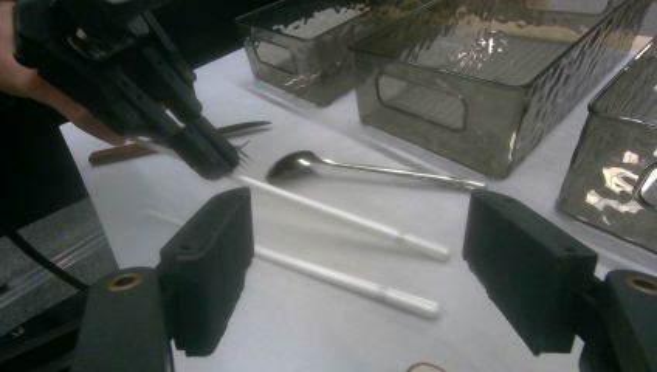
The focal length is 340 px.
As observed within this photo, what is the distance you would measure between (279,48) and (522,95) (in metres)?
0.258

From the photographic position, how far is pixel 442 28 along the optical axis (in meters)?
0.369

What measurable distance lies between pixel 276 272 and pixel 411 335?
94 mm

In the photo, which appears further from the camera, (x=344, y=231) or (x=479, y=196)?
(x=344, y=231)

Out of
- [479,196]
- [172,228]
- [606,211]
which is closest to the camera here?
[479,196]

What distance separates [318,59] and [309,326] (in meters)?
0.253

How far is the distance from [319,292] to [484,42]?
1.243 ft

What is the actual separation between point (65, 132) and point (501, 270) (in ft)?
1.762

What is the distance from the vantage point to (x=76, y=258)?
1.217 m

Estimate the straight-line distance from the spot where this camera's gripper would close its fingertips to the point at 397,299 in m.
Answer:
0.108

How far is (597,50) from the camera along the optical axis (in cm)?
26.6

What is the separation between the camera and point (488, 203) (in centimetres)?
8.7

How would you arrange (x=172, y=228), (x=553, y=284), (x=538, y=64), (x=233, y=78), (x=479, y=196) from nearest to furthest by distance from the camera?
(x=553, y=284), (x=479, y=196), (x=172, y=228), (x=538, y=64), (x=233, y=78)

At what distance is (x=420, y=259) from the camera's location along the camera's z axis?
0.214 meters

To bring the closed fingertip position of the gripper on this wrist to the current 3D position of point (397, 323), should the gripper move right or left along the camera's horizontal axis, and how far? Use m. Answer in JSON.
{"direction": "right", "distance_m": 0.030}

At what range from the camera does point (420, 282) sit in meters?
0.202

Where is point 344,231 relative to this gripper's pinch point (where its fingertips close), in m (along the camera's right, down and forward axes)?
(0.003, 0.026, 0.129)

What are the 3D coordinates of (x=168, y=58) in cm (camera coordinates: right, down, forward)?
(-10.6, -8.5, 22.2)

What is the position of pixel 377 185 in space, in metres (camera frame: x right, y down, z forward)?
(0.039, -0.001, 0.270)

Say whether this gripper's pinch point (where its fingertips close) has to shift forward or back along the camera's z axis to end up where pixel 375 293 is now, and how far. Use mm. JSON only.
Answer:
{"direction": "forward", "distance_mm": 89}

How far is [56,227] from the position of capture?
135.1 cm

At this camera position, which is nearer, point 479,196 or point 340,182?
point 479,196

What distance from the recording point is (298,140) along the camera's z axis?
0.336 metres

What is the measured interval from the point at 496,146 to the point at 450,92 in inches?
1.96

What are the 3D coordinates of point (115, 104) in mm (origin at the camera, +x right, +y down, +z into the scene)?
(-120, -46, 188)

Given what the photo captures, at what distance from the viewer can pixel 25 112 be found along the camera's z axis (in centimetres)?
110.8

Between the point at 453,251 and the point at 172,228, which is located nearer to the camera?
the point at 453,251
